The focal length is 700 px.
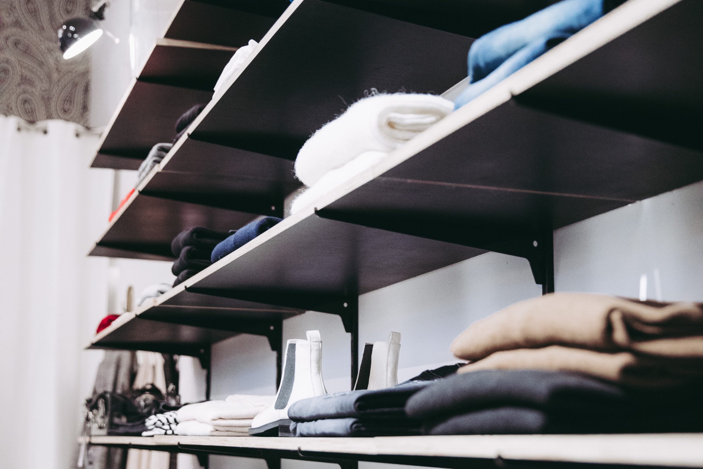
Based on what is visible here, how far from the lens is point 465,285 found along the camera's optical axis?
4.04ft

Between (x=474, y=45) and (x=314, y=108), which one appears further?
(x=314, y=108)

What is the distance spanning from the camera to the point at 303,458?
1062mm

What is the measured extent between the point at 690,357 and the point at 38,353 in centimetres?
299

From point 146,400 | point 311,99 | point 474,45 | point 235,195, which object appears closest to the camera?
point 474,45

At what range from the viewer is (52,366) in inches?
117

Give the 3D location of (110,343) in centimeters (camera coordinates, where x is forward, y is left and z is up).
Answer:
(259, 90, -41)

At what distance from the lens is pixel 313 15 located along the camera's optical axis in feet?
3.45

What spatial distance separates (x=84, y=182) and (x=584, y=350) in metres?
3.06

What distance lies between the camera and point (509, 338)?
25.6 inches

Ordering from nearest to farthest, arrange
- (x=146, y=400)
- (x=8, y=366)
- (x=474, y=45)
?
(x=474, y=45) < (x=146, y=400) < (x=8, y=366)

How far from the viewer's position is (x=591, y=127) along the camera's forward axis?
0.68 metres

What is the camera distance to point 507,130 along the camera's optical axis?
710 millimetres

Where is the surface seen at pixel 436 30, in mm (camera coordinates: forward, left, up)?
(1075, -132, 314)

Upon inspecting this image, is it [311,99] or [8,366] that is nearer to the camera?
[311,99]

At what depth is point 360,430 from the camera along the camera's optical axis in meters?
0.85

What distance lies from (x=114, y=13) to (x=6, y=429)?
1920 millimetres

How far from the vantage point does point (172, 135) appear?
233cm

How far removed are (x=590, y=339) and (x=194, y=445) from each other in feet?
3.88

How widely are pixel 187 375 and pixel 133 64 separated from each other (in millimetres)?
1249

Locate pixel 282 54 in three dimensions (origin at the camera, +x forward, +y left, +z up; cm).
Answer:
(119, 12, 31)

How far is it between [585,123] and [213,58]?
136 cm

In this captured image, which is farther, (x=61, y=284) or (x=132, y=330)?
(x=61, y=284)
